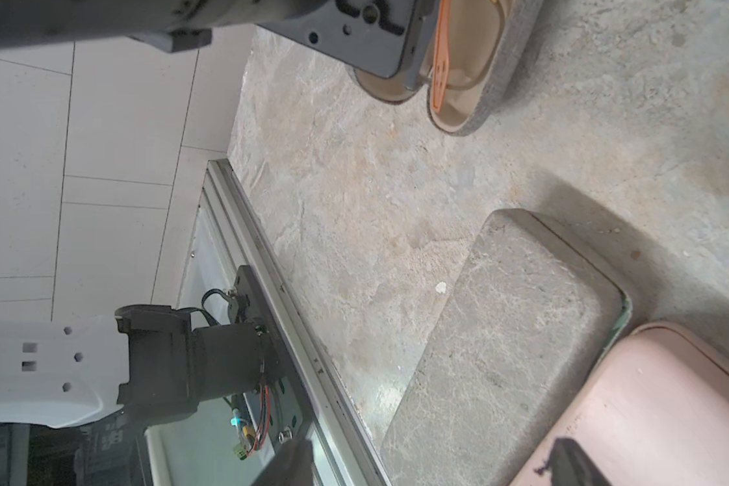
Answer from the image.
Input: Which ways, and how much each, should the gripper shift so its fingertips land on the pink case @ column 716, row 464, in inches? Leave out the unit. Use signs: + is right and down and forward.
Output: [3.3, 1.3, 0.8]
